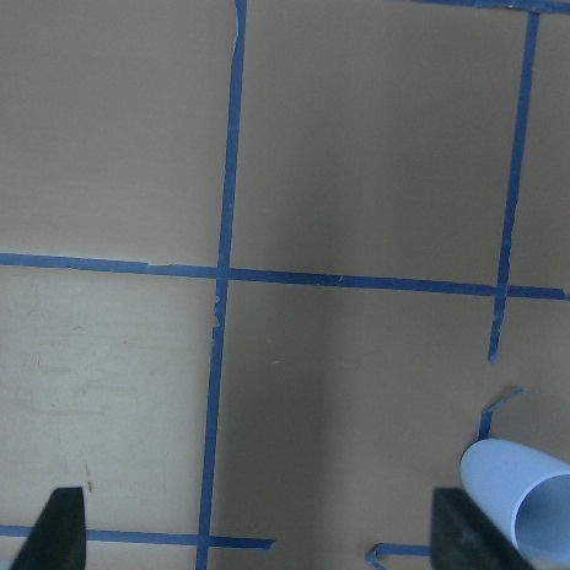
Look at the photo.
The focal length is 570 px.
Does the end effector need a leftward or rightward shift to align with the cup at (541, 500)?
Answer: right
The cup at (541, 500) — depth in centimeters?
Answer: 46.6
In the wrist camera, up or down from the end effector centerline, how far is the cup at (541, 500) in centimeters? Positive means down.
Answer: 14.2
